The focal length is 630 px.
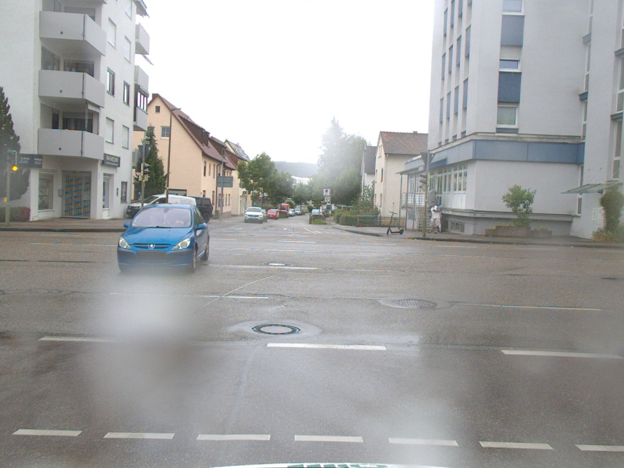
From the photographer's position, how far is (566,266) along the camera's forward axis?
18.0 meters

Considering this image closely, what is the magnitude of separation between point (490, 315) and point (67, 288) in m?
7.75

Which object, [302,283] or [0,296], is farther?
[302,283]

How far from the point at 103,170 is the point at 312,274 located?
80.9ft

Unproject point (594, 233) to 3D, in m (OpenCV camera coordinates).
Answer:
(12.27, -0.04, 27.48)

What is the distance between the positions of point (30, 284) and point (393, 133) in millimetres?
64498

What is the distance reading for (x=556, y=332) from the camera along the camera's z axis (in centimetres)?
936

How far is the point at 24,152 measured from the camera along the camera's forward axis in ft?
99.5

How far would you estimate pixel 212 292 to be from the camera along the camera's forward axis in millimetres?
12063

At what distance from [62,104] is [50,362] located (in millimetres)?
29755

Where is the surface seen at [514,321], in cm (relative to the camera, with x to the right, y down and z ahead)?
(322, 132, 1003)

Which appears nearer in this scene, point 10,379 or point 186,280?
point 10,379

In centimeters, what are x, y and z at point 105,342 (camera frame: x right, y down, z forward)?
(-264, 132, 802)

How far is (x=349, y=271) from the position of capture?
50.9ft

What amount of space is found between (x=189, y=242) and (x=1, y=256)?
20.5 ft

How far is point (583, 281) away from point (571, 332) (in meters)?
6.08

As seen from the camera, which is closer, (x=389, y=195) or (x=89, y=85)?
(x=89, y=85)

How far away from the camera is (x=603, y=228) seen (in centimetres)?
2726

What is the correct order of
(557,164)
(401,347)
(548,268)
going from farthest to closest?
1. (557,164)
2. (548,268)
3. (401,347)

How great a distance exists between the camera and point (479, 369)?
23.0ft

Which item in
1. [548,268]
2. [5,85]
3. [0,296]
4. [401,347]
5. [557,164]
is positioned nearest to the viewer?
[401,347]

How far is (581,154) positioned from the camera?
32379 mm

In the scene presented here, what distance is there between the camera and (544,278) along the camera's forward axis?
49.7 ft
